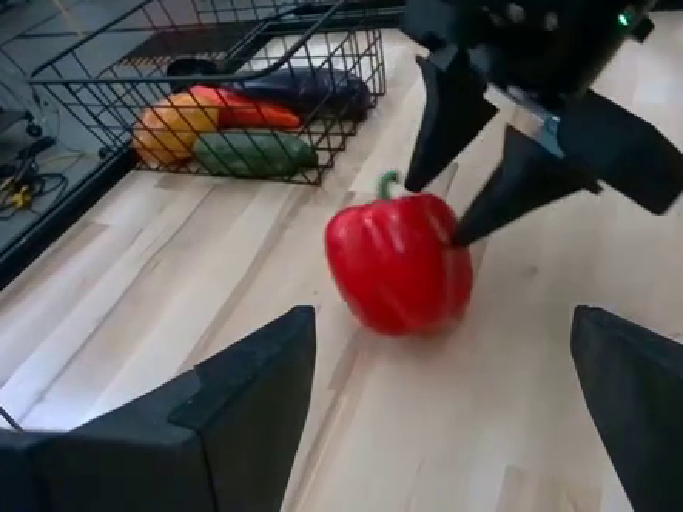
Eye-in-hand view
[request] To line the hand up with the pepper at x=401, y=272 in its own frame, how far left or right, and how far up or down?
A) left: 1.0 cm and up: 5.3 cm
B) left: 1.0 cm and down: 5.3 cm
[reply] B
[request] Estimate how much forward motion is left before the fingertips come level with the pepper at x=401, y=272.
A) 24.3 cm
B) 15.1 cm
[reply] B
